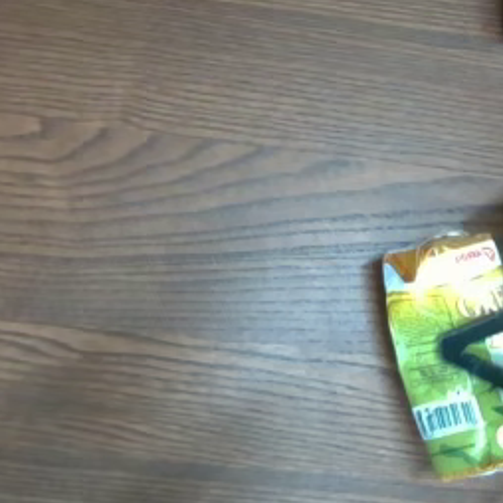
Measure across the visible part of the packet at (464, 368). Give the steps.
Physical size ≈ 13.2 cm
Endpoints: (429, 239), (493, 472)
Size in pixels = √((493 - 429)² + (472 - 239)²) = 242 px
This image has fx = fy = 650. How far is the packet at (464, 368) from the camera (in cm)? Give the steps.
Depth = focal length × physical size / size in pixels = 650 × 13.2 / 242 = 35.5 cm
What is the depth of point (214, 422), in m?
0.377
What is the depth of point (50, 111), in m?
0.383
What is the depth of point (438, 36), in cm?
41.1
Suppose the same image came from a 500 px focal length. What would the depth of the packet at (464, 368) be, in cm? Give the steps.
Depth = focal length × physical size / size in pixels = 500 × 13.2 / 242 = 27.3 cm
